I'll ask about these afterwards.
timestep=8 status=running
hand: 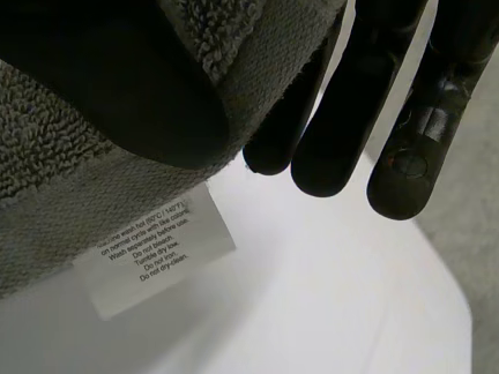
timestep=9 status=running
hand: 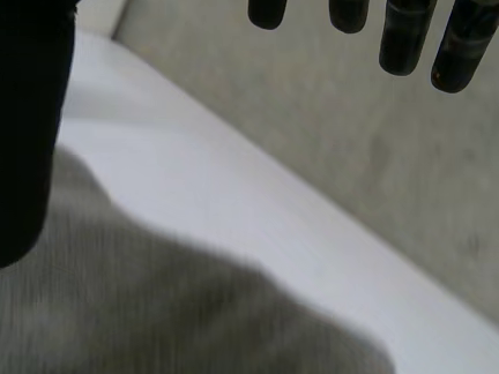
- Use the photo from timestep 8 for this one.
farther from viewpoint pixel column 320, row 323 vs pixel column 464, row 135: Pixel column 464, row 135.
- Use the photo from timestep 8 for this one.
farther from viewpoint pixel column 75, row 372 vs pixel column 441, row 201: Pixel column 441, row 201.
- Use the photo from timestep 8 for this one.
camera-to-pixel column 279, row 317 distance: 26.3 centimetres.
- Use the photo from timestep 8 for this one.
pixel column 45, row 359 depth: 15.5 centimetres.
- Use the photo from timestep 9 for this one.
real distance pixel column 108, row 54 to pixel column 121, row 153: 44.7 centimetres.
